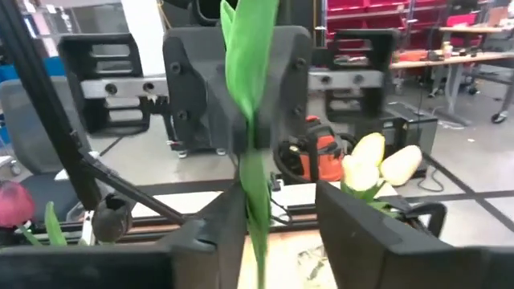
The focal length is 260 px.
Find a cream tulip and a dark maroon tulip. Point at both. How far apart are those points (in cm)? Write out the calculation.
Cream tulip: at (398, 167), depth: about 27.9 cm
Dark maroon tulip: at (17, 201), depth: about 26.7 cm
Gap across the image: about 40.4 cm
Depth gap = 27.9 - 26.7 = 1.2 cm
Straight-line distance = sqrt(gap across the image^2 + depth gap^2) = sqrt(40.4^2 + 1.2^2) = 40.4 cm
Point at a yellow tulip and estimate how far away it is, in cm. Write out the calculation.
Location: (368, 149)
Edge pixels: (360, 141), (383, 153)
Size in the image = sqrt((383 - 360)^2 + (153 - 141)^2) = 26 px
True size: about 3.0 cm
Distance = focal length * true size / size in the image = 260 * 3.0 / 26 = 30.0 cm
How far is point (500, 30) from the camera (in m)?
2.71
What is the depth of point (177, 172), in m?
2.58
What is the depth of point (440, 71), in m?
3.83
